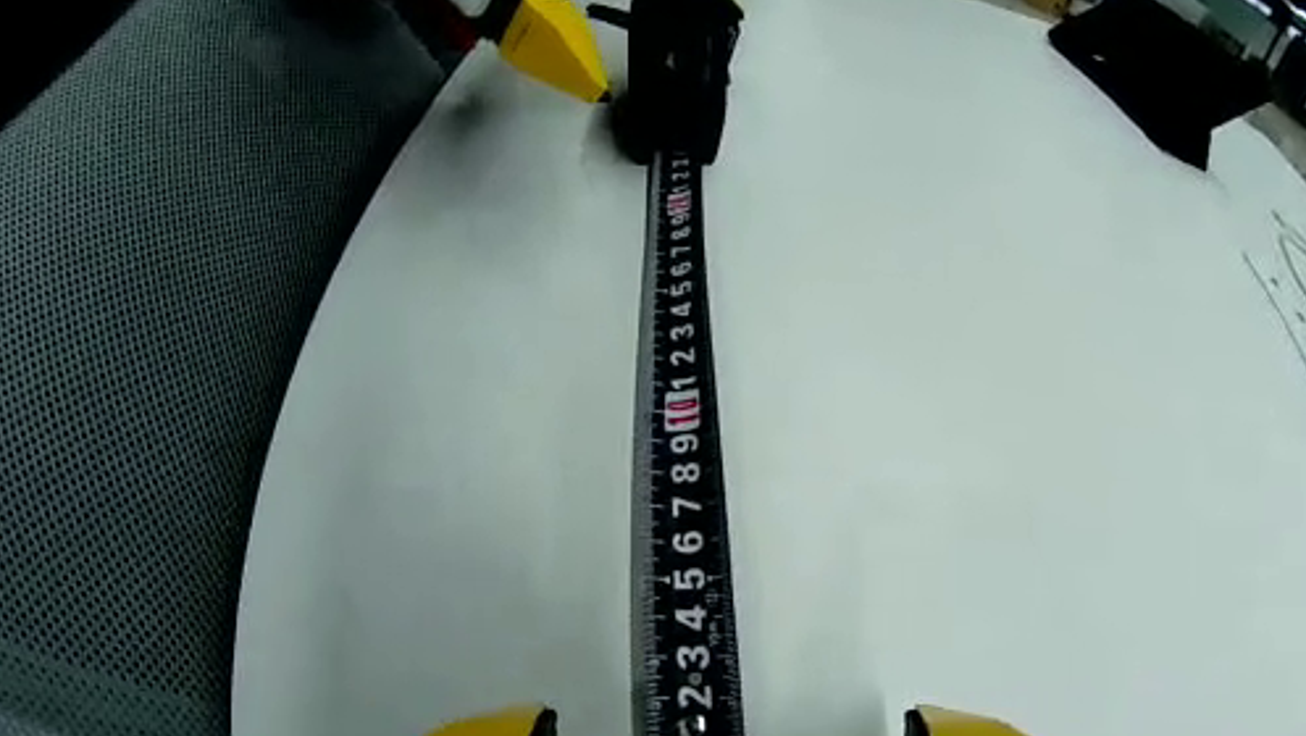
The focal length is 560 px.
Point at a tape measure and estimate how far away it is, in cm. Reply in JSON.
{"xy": [687, 621], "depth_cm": 13.1}
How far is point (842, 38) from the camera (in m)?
0.326
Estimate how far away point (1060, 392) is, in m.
0.187
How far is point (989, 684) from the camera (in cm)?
14.0
